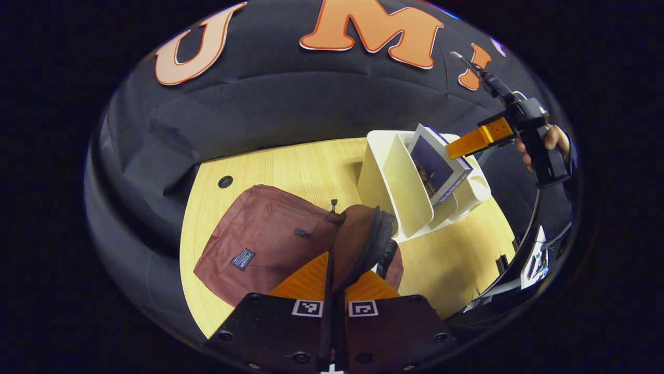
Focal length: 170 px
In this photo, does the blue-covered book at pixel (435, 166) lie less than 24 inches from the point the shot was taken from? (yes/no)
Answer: Yes.
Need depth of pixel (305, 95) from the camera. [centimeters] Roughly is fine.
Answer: About 36 centimeters.
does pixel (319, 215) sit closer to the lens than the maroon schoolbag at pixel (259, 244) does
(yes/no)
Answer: No.
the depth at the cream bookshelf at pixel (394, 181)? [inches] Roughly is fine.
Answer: About 17 inches.
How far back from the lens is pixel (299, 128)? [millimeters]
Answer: About 482 millimeters.
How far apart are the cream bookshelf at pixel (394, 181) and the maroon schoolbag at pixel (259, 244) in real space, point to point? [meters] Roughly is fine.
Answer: About 0.37 meters.
